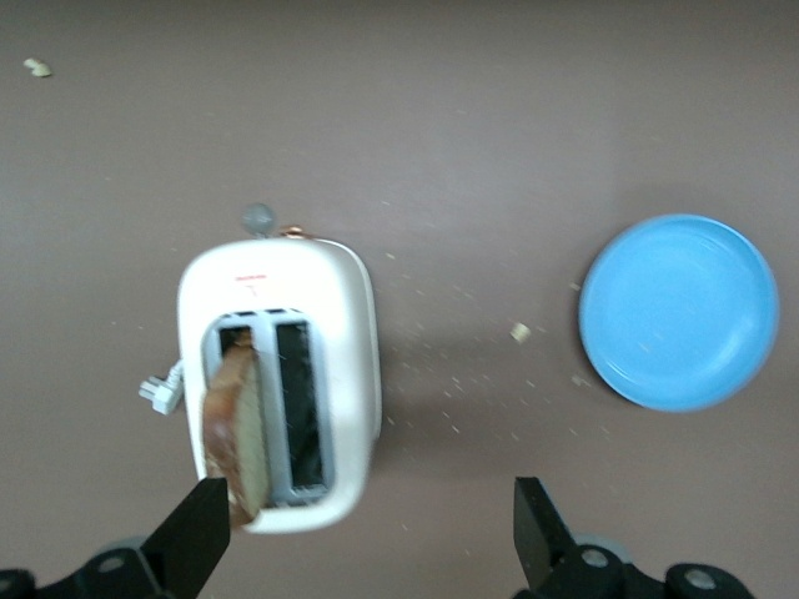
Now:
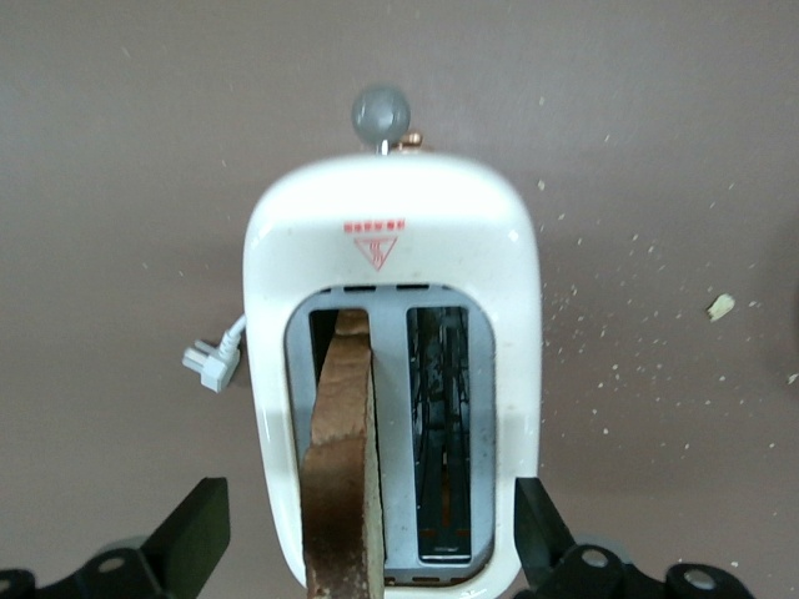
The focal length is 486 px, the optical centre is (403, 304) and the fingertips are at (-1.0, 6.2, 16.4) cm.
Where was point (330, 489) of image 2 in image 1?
[217, 404]
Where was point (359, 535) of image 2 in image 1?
[231, 425]
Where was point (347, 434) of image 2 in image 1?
[231, 384]
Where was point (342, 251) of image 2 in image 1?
[234, 292]
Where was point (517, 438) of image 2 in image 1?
[344, 400]
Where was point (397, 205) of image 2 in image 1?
[264, 265]
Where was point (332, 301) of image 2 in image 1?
[230, 322]
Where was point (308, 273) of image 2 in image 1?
[216, 306]
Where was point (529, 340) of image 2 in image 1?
[348, 339]
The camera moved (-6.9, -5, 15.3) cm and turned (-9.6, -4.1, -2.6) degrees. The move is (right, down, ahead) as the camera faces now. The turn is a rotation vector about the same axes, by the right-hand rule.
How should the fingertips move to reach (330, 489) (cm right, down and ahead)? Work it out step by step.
Same point in image 1: (217, 404)
Lens distortion: small
With the camera's turn undone = (217, 404) rotated by (9.6, 4.1, 2.6) degrees = (257, 312)
Disparity in y = 312 - 489 = -177 px
Pixels from centre = 312 - 304 = 8 px
Depth = (focal length × move down - pixels from centre × move ahead) / disparity = (486 × (-5) - 8 × 15.3) / (-177) = (-2430 - 122.4) / (-177) = -2552.4 / (-177) = 14.4 cm
Right of the camera = (x - centre x) × depth / focal length = (330 - 403) × 14.4 / 486 = -2.2 cm
Down from the camera = (y - centre y) × depth / focal length = (489 - 304) × 14.4 / 486 = 5.5 cm
From the fingertips = (right, down, depth) - fingertips = (-2.2, 5.5, 14.4) - (-1.0, 6.2, 16.4) = (-1.2, -0.7, -2.0) cm
Between the fingers? yes
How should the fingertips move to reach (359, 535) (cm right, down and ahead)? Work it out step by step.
Same point in image 1: (231, 425)
Lens distortion: small
With the camera's turn undone = (231, 425) rotated by (9.6, 4.1, 2.6) degrees = (270, 333)
Disparity in y = 333 - 535 = -202 px
Pixels from centre = 333 - 304 = 29 px
Depth = (focal length × move down - pixels from centre × move ahead) / disparity = (486 × (-5) - 29 × 15.3) / (-202) = (-2430 - 443.7) / (-202) = -2873.7 / (-202) = 14.2 cm
Right of the camera = (x - centre x) × depth / focal length = (359 - 403) × 14.2 / 486 = -1.3 cm
Down from the camera = (y - centre y) × depth / focal length = (535 - 304) × 14.2 / 486 = 6.7 cm
From the fingertips = (right, down, depth) - fingertips = (-1.3, 6.7, 14.2) - (-1.0, 6.2, 16.4) = (-0.3, 0.5, -2.2) cm
Between the fingers? yes
